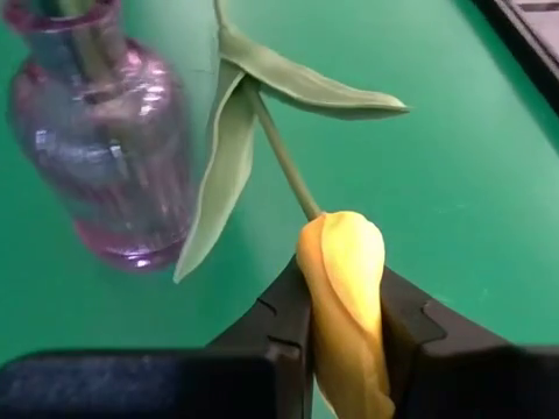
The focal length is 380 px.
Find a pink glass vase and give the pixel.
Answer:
(107, 139)

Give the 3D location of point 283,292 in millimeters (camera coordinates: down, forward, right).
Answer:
(17, 78, 1)

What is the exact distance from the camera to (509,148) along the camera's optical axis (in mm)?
282

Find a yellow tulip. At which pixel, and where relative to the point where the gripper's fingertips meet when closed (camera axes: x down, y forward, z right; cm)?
(341, 279), offset (-0.3, -3.0, 0.0)

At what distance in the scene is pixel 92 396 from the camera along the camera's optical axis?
1.49 inches

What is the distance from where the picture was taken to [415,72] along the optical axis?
31.4 cm

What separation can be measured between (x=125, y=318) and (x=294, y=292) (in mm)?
142

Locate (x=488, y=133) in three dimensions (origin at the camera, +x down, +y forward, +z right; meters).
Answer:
(-0.059, 0.289, 0.161)

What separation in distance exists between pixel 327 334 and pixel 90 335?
0.496 ft

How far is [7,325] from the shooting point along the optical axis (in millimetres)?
181

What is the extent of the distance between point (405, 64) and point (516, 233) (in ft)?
0.54

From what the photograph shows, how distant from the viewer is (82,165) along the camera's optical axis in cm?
13.1

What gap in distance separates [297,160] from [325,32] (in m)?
0.14

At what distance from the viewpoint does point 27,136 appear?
13.0 centimetres

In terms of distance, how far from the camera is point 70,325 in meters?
0.18

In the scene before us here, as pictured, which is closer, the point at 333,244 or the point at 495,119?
the point at 333,244

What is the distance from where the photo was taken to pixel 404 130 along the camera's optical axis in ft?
0.91

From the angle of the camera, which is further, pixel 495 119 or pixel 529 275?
pixel 495 119

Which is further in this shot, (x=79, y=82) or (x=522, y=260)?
(x=522, y=260)
